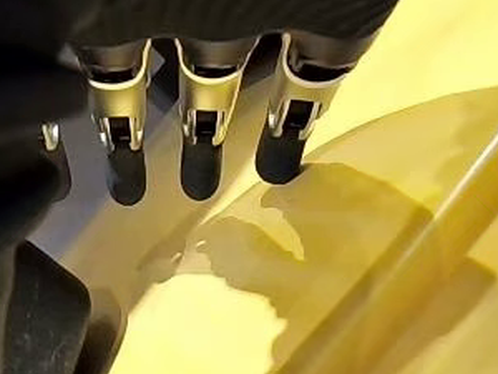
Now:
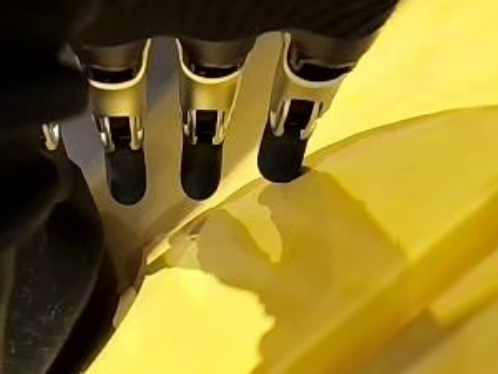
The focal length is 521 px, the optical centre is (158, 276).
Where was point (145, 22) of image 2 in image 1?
on the gripper
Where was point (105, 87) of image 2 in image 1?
on the gripper
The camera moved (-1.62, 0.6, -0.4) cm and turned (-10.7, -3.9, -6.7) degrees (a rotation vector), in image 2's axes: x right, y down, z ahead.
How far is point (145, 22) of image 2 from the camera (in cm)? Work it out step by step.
Same point in image 1: it moves with the camera, so can't triangulate
Depth ≈ 8.3 cm
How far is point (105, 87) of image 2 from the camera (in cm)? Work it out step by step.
Same point in image 1: it moves with the camera, so can't triangulate
Depth ≈ 13.3 cm
